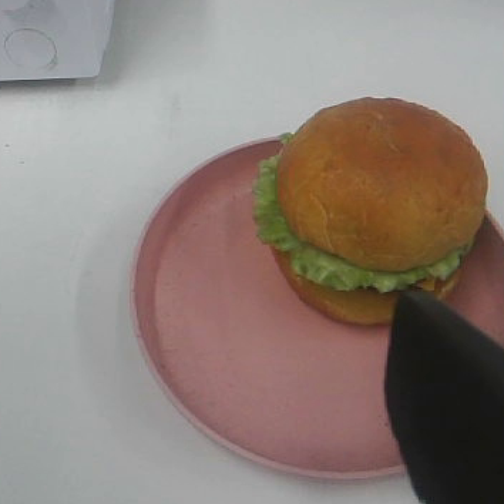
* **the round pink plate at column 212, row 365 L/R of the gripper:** right
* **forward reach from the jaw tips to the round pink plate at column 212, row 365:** 0.21 metres
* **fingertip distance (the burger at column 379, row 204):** 0.23 metres
